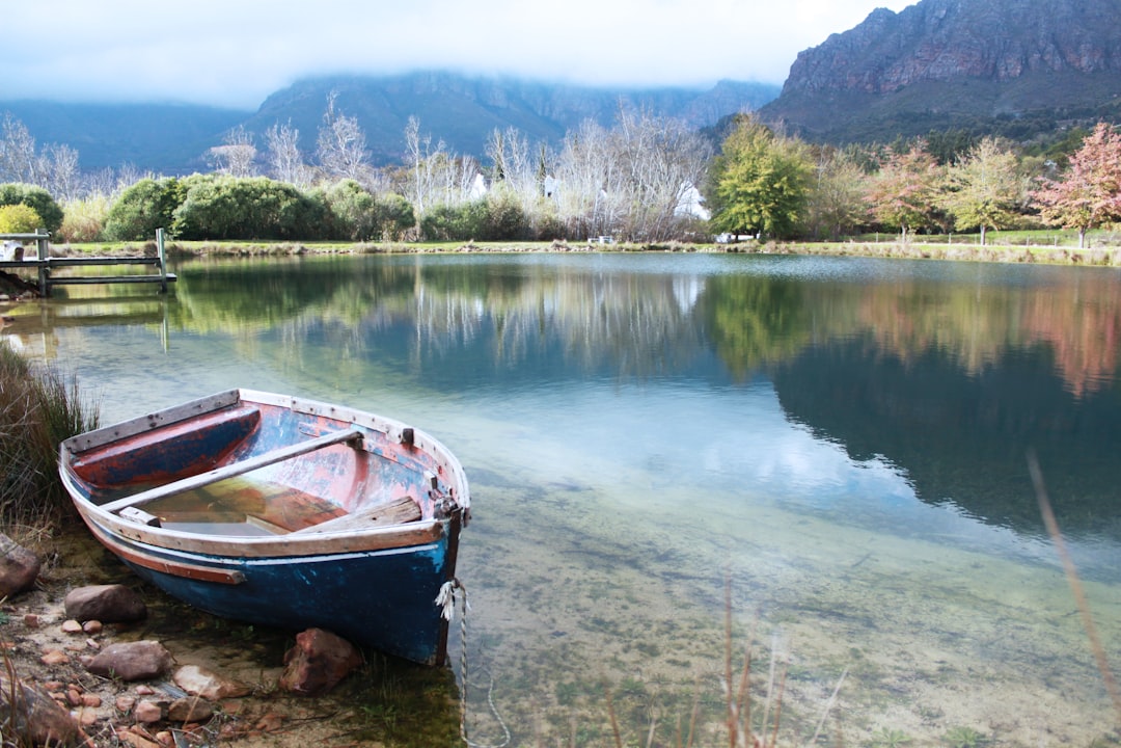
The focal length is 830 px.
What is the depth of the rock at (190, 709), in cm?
369.1
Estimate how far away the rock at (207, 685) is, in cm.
393.6
